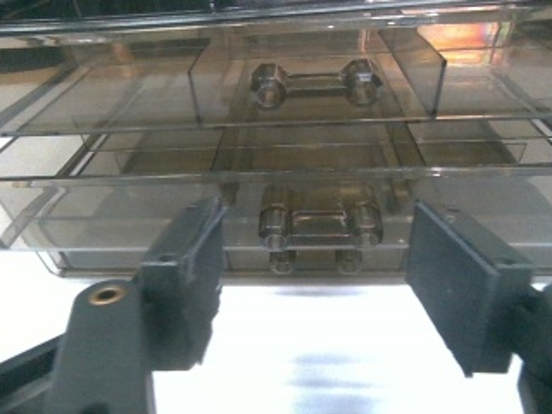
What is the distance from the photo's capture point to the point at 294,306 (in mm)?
150

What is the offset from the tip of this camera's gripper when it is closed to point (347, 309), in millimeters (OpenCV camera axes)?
(18, 34, 34)

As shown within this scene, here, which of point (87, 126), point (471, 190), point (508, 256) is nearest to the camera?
point (508, 256)

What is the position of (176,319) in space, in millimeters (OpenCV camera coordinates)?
(-18, 21, 69)

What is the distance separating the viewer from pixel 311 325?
143mm

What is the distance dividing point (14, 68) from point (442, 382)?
0.539ft

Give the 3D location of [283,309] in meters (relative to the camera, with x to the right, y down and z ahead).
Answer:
(0.003, 0.041, 0.149)

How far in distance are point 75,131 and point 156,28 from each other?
0.046 meters

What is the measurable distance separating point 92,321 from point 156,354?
18mm

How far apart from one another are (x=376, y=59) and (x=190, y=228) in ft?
0.223

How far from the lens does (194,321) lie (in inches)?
2.86

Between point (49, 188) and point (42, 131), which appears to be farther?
point (42, 131)

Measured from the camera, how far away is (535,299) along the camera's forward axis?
63 millimetres

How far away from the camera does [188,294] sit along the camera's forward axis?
70 millimetres

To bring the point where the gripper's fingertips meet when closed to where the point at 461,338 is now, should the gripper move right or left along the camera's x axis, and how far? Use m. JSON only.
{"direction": "right", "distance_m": 0.026}

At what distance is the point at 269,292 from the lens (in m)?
0.155

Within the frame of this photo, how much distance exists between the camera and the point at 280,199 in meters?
0.095

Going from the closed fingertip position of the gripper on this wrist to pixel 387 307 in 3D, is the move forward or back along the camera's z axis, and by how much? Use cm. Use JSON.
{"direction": "forward", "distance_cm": 3.4}

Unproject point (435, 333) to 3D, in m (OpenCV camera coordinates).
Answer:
(0.058, 0.046, 0.136)

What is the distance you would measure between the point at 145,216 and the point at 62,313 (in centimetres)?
8.5

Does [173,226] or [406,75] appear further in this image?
[406,75]

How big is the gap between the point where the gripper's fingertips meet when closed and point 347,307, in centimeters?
5.2

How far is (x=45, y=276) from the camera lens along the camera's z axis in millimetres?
170

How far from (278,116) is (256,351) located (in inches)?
3.31

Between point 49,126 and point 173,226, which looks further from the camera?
point 49,126

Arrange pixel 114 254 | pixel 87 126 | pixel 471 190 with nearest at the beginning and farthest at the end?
pixel 471 190
pixel 87 126
pixel 114 254

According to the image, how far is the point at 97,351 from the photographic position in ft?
0.172
